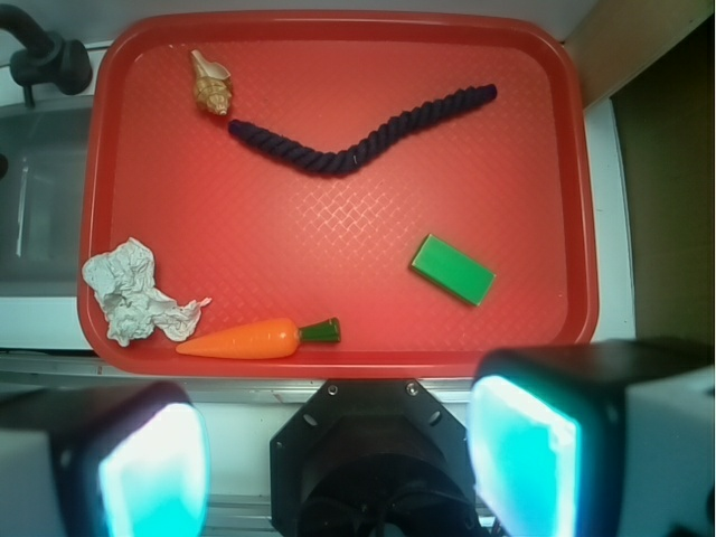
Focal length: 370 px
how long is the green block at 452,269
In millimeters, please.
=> Based on the photo, the length of the green block at 452,269 is estimated at 62 mm.
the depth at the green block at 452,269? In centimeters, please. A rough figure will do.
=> In camera coordinates, the green block at 452,269 has a depth of 28 cm.
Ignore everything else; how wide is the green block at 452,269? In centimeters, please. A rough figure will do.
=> In reality, the green block at 452,269 is 3 cm wide.
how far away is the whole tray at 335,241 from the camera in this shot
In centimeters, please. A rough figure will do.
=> Along the camera's viewing axis, the whole tray at 335,241 is 29 cm out.
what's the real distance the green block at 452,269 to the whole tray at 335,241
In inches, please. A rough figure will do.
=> Between the green block at 452,269 and the whole tray at 335,241, the distance is 4 in.
